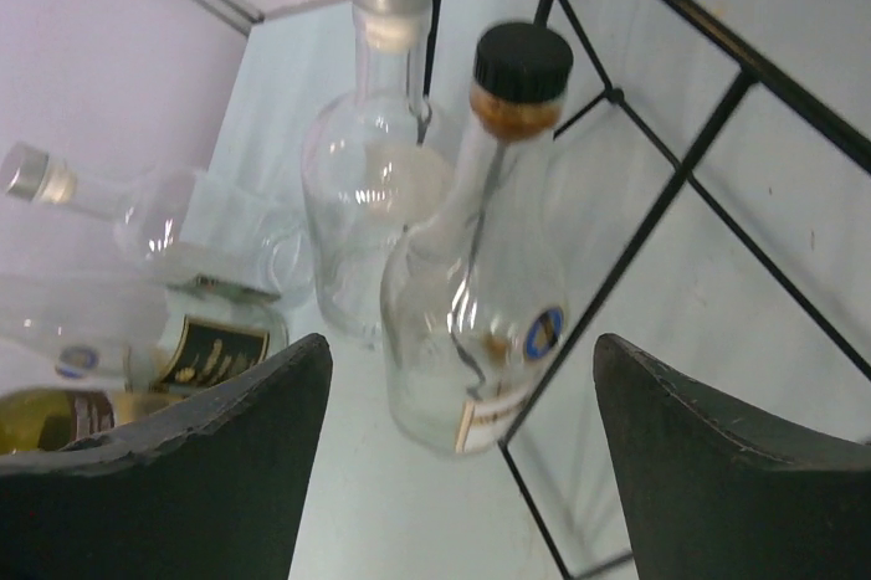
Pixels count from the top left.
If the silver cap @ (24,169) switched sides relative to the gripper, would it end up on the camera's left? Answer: no
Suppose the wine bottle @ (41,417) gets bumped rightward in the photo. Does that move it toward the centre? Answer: yes
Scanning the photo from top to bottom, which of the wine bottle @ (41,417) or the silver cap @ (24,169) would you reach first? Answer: the silver cap
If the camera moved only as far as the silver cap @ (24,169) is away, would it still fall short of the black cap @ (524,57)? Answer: no
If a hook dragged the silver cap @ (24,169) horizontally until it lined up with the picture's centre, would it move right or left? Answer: right
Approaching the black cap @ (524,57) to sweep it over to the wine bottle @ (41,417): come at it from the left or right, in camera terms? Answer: right
